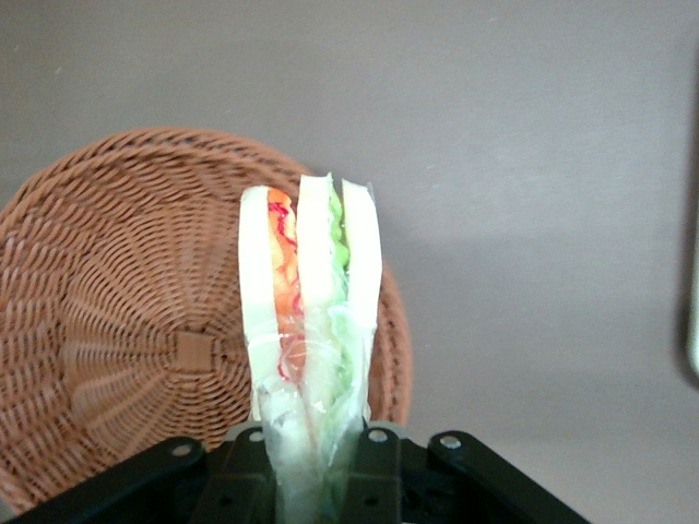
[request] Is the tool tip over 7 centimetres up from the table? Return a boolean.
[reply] true
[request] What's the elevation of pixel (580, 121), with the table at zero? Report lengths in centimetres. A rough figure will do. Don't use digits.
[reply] zero centimetres
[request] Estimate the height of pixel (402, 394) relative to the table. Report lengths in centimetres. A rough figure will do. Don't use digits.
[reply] six centimetres
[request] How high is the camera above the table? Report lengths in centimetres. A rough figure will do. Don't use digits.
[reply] thirty-one centimetres
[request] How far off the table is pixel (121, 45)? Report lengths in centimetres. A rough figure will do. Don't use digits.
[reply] zero centimetres
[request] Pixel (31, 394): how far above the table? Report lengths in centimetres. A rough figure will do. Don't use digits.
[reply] three centimetres
